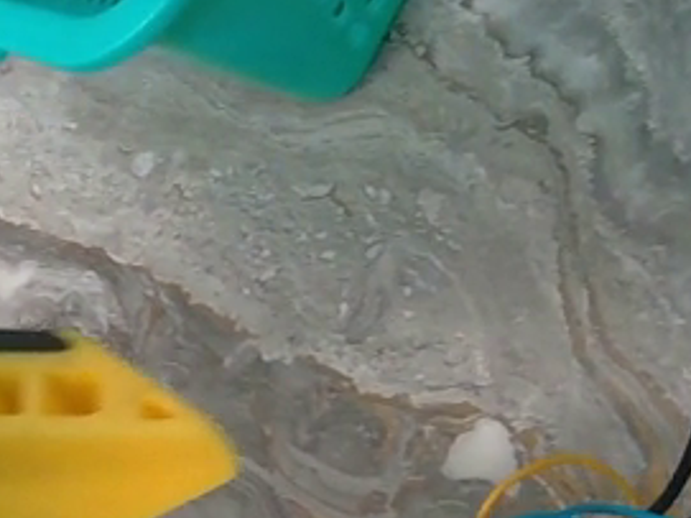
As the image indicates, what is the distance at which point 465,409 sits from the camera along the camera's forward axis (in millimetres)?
264

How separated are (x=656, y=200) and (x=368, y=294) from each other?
80mm

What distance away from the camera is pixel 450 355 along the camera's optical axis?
0.896 feet

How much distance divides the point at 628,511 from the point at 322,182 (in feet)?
0.460

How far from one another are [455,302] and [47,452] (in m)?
0.136

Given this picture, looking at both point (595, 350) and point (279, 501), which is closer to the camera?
point (595, 350)

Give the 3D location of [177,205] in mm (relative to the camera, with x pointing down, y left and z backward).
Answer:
(-19, 60, -352)

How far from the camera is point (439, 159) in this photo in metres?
0.297

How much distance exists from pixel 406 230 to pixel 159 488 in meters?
0.133

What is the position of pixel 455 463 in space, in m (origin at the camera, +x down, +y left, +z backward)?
(0.053, -0.028, -0.261)

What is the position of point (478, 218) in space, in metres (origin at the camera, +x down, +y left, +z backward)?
(-0.010, -0.035, -0.283)

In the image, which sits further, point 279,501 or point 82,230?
point 82,230

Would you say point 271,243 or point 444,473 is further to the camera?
point 271,243

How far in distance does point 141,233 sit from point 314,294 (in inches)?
3.38

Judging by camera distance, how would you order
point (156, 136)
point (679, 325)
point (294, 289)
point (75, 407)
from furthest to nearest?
point (156, 136) > point (294, 289) > point (679, 325) > point (75, 407)

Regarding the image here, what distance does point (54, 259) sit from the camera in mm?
381

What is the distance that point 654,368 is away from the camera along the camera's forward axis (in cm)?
24.3

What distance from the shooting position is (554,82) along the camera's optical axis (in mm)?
286

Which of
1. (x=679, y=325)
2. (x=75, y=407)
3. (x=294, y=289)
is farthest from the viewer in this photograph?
(x=294, y=289)

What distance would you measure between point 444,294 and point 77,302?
0.497 ft

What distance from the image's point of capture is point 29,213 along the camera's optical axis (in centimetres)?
40.0

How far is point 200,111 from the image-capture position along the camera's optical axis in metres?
0.362

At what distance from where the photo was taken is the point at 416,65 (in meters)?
0.314
